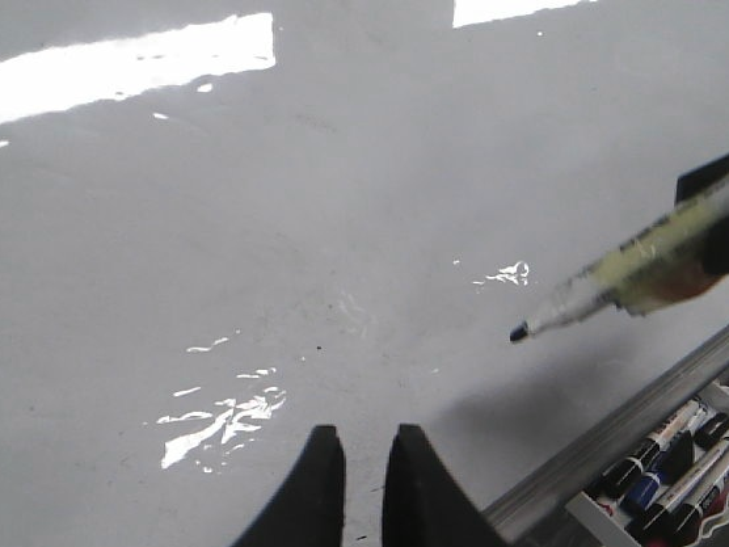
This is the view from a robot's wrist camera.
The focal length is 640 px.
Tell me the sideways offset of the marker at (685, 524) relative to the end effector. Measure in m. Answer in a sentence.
The lateral shift required before the jaws line up with the marker at (685, 524) is 0.233 metres to the right.
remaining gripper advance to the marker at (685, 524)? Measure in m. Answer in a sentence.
Depth-wise, along the approach, the marker at (685, 524) lies in front of the fingers by 0.283 metres.
